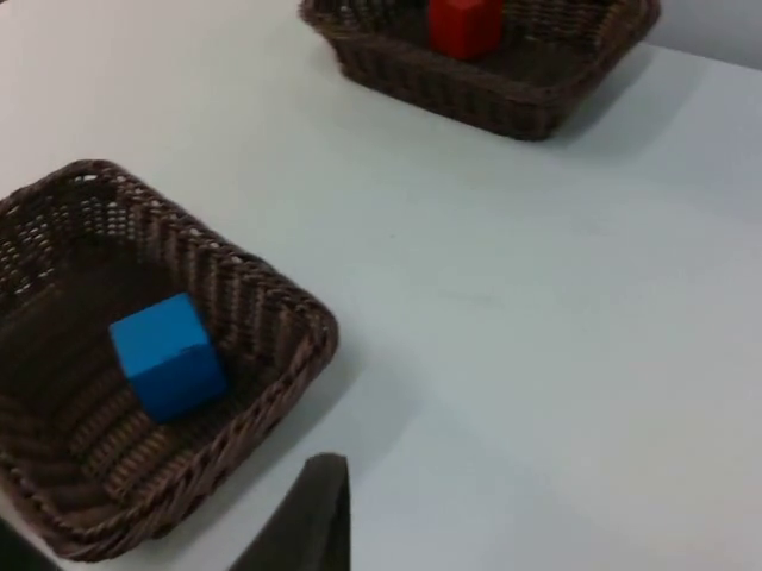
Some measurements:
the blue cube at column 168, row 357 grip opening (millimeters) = 50
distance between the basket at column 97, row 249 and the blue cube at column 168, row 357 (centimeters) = 19
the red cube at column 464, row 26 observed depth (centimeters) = 66
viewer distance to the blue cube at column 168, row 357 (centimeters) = 43
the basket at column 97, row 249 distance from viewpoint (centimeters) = 57
